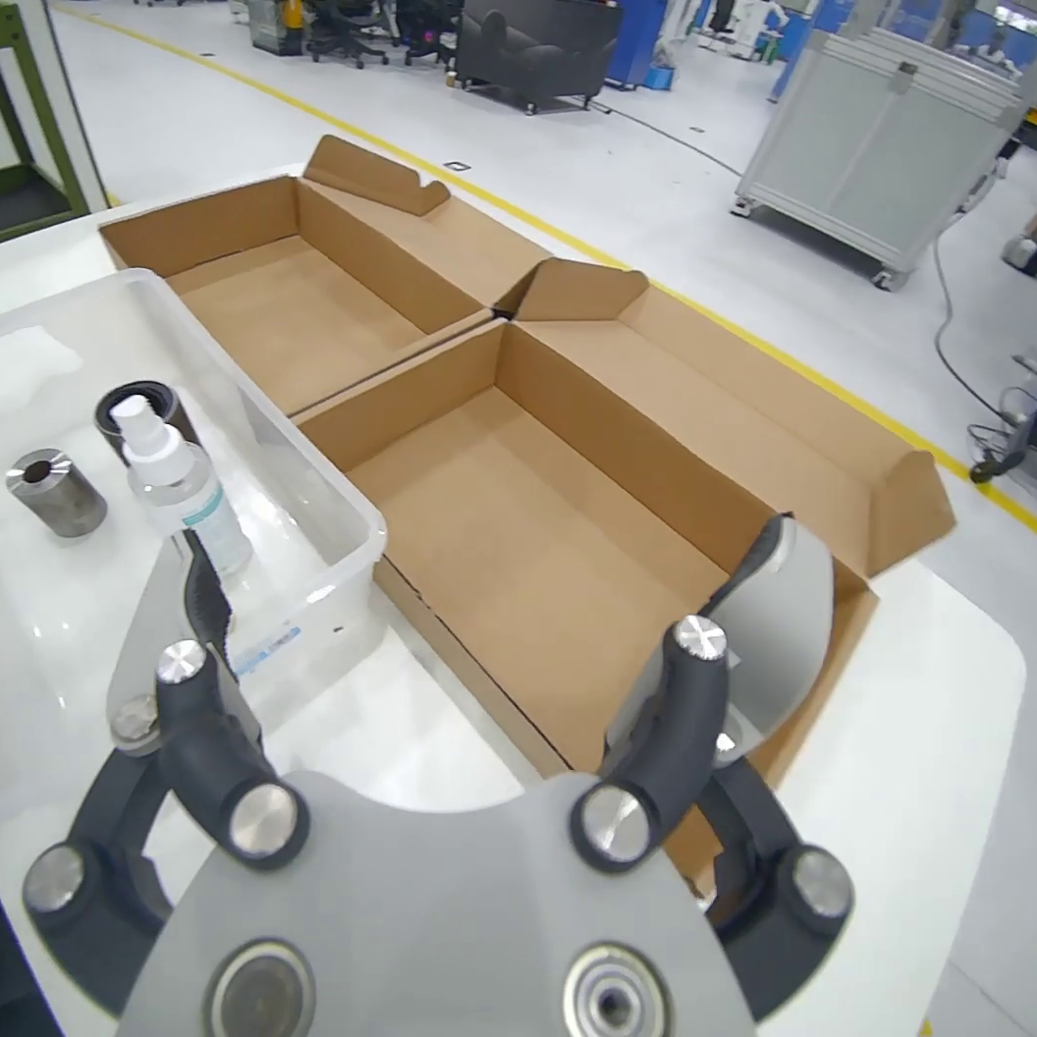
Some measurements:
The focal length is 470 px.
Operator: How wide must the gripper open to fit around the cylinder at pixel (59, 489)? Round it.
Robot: Measured across, the cylinder at pixel (59, 489) comes to 0.04 m.
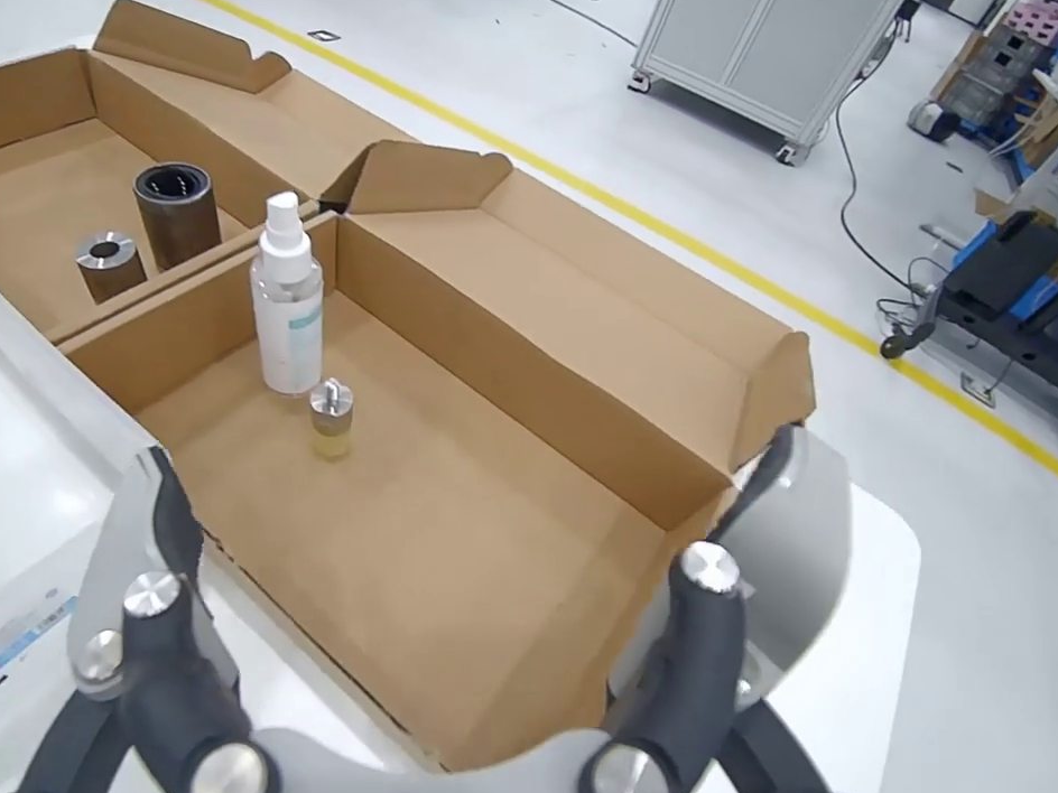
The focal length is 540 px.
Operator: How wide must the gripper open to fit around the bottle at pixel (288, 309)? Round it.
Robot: Measured across, the bottle at pixel (288, 309) comes to 0.04 m.
